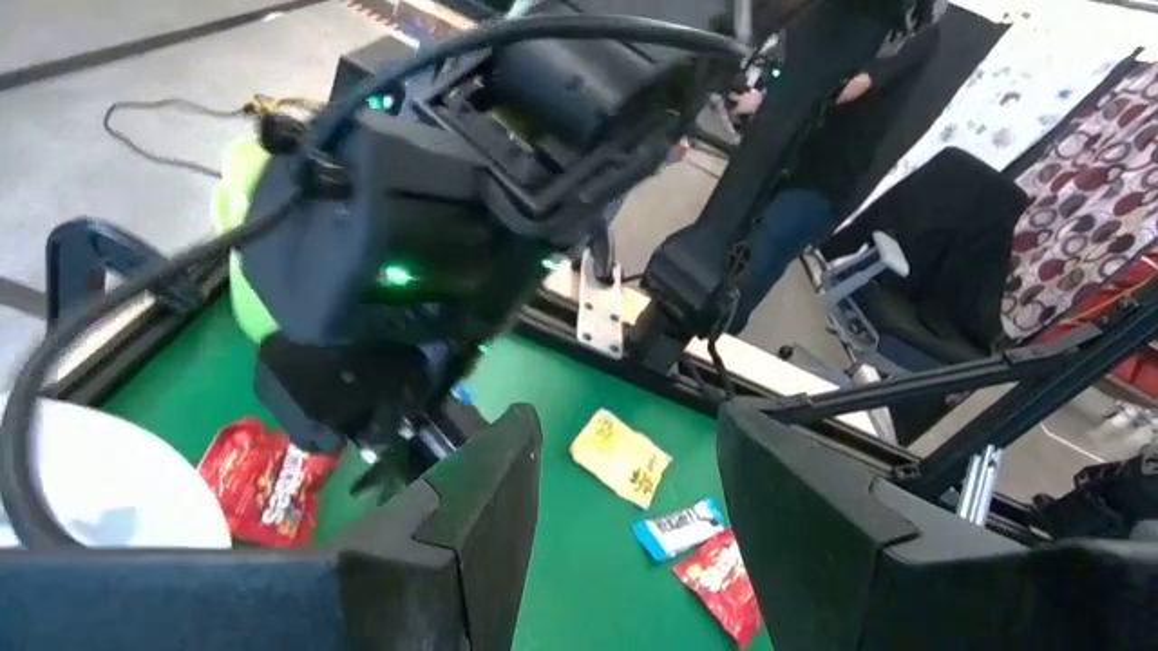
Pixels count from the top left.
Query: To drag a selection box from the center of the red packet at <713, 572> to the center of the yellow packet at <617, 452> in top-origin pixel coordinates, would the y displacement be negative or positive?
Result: negative
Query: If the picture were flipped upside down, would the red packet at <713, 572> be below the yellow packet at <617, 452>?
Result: no
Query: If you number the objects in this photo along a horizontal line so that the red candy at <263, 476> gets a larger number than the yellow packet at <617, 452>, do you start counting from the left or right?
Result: right
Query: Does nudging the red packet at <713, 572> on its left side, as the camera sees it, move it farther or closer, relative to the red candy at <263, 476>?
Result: farther
